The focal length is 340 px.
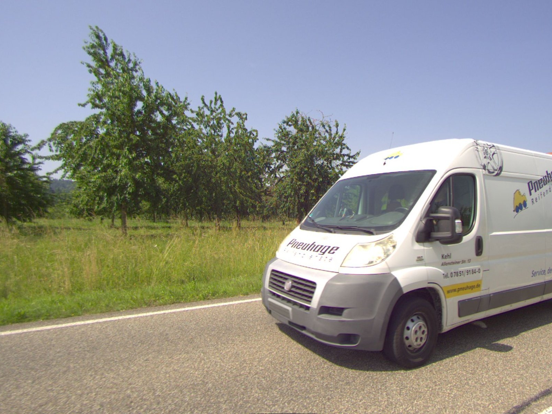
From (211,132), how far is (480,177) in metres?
16.7

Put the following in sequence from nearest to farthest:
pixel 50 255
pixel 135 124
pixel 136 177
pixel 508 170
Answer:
1. pixel 508 170
2. pixel 50 255
3. pixel 136 177
4. pixel 135 124

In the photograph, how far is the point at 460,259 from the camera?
3.80 metres

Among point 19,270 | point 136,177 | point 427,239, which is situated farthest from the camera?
point 136,177

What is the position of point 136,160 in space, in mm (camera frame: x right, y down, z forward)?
(-6213, -1996, 15435)

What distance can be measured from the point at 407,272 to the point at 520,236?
180 cm

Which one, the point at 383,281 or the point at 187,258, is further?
the point at 187,258

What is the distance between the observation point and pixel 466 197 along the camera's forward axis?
5196mm

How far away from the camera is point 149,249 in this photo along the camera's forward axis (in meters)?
9.11

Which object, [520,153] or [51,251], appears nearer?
[520,153]

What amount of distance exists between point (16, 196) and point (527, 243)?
21661 millimetres

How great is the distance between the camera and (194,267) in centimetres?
841

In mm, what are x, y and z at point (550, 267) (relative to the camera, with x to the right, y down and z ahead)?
(3994, 853, 4801)

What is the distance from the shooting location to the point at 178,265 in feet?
29.3

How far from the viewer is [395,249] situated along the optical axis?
4.25m

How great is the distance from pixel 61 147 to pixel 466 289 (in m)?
15.9

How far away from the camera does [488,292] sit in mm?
3967

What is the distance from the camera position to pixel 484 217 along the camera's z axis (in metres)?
4.08

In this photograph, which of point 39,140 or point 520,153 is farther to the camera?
point 39,140

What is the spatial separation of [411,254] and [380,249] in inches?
19.4

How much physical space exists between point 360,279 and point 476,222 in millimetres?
1554

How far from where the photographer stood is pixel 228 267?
8.61 metres

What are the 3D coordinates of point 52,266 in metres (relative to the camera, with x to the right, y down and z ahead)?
(-4.70, 1.22, 7.33)
